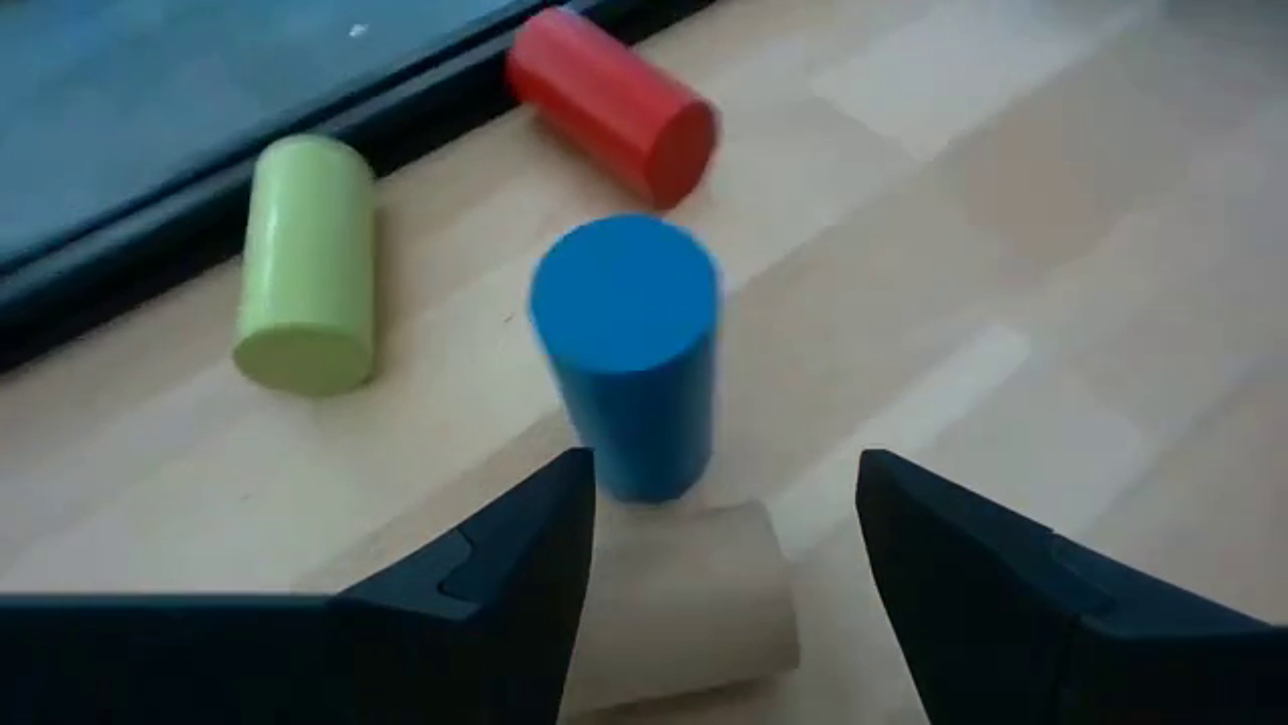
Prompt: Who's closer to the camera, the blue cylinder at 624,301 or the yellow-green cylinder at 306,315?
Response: The blue cylinder.

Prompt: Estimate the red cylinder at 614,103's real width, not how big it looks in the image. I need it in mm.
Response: 28 mm.

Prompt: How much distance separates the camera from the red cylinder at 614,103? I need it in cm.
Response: 16.9 cm.

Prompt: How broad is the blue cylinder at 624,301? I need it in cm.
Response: 2.7 cm.

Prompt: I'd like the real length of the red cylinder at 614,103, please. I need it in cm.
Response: 6.6 cm.

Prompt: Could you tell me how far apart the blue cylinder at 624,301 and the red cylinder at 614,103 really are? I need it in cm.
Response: 9.2 cm.

